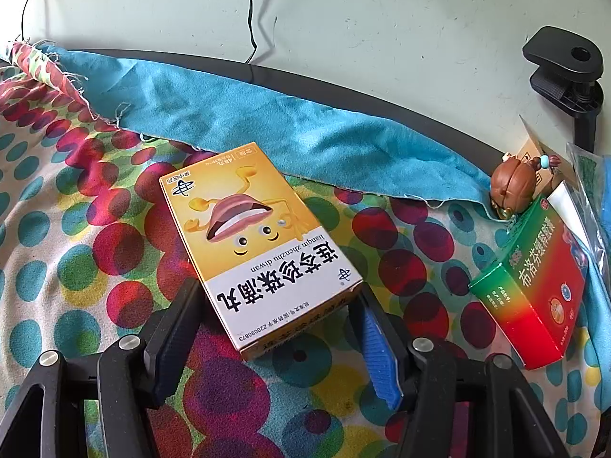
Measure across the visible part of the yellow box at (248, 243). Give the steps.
True span ~ 4.9 cm
Endpoints: (198, 273), (308, 209)
Apparent span = sqrt((308 - 198)**2 + (273 - 209)**2) = 127 px
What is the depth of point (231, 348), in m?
0.111
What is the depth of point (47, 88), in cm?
22.6
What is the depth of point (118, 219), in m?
0.140
